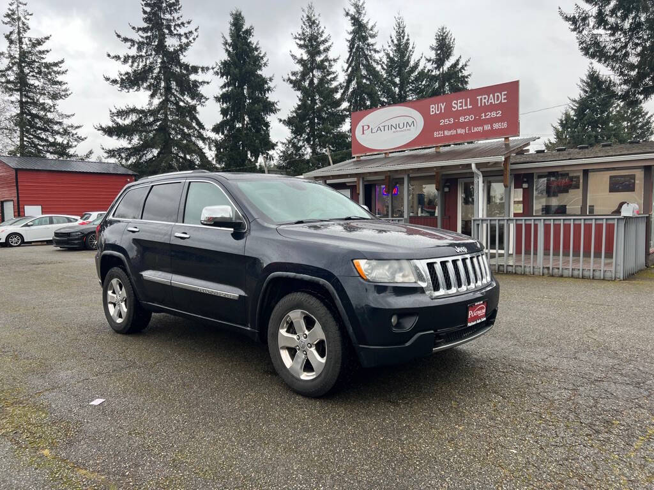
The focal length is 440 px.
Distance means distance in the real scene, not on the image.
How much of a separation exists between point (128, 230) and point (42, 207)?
28683mm

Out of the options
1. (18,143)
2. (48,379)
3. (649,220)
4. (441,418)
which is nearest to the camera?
(441,418)

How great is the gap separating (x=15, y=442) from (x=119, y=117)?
37580mm

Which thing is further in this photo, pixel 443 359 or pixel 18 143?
pixel 18 143

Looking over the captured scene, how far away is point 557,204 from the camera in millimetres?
12734

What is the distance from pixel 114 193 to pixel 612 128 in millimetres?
42823

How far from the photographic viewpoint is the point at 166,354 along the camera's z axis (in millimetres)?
4266

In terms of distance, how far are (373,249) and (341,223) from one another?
0.94 meters

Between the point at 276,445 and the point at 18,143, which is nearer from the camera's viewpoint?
the point at 276,445

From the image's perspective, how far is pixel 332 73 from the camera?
37094mm

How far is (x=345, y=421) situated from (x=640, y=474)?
1600 mm

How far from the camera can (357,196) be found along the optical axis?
1727 cm

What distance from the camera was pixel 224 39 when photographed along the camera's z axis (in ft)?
119

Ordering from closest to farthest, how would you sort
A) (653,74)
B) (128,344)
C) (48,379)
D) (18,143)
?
(48,379) < (128,344) < (653,74) < (18,143)

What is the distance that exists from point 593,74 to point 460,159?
49.0ft

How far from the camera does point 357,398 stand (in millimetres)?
3189

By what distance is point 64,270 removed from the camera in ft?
36.0

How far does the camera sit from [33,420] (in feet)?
9.58

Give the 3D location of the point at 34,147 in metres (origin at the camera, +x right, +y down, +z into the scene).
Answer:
(-26.52, -8.90, 39.88)

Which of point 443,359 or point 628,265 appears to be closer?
point 443,359

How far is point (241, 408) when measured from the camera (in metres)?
3.05

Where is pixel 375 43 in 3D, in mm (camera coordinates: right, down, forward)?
(4289, -17746, 38562)

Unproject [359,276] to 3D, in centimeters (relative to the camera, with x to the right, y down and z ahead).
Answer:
(21, 21, 292)
